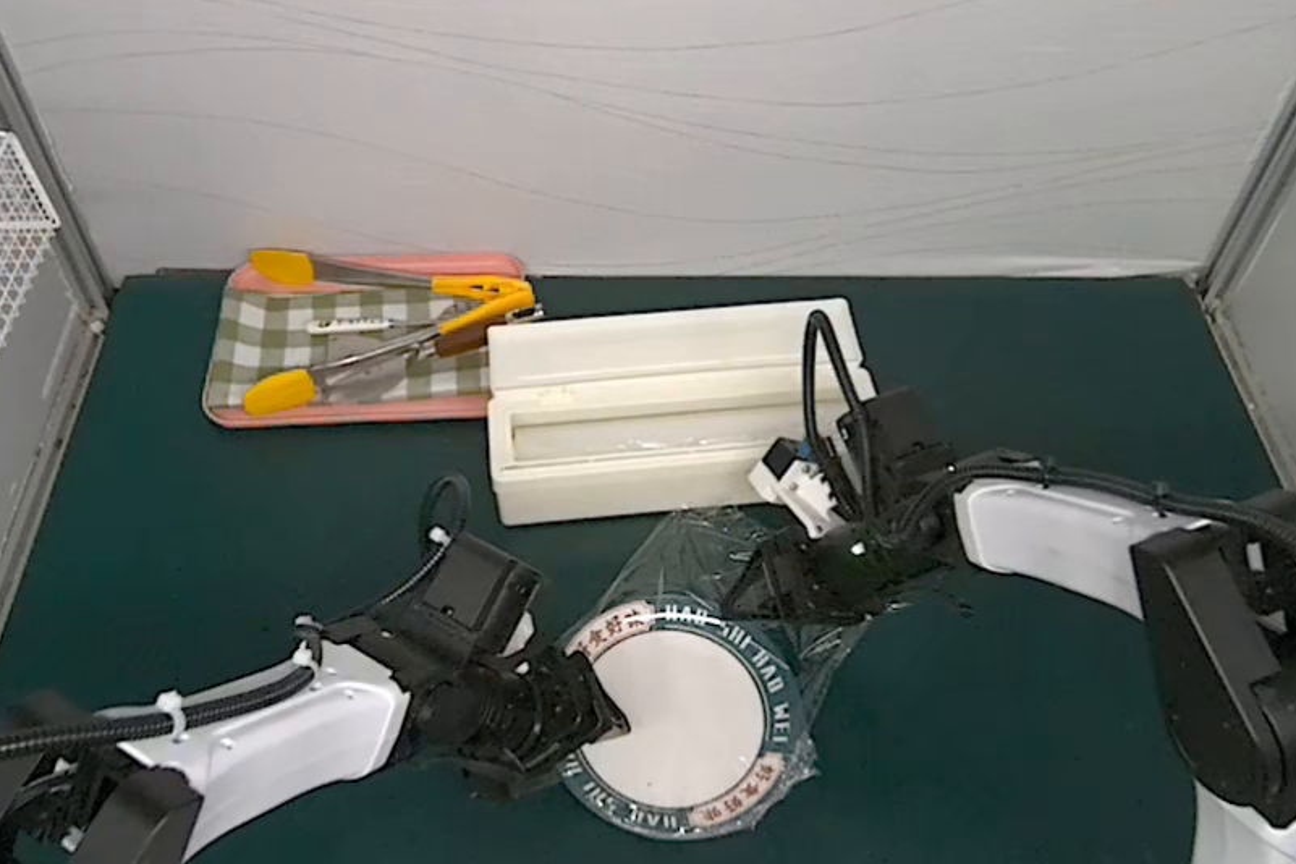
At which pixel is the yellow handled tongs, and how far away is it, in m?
(463, 311), 1.167 m
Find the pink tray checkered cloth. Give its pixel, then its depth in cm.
(356, 343), 117.3 cm
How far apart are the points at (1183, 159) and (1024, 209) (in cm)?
15.5
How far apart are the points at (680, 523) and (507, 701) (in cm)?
30.9
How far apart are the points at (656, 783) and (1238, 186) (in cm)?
84.0
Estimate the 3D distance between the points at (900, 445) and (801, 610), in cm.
14.0
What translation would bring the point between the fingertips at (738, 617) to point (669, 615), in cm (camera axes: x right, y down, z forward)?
-5.6, 0.0, 0.8
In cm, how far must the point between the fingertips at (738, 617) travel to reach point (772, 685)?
6.1
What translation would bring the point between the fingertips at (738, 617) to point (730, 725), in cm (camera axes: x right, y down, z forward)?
-1.1, 7.4, -5.0
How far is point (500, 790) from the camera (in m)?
0.793
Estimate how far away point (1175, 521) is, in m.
0.588
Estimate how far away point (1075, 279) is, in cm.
127.2
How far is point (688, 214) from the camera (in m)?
1.192
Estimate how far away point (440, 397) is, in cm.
112.6
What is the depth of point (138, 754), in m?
0.483
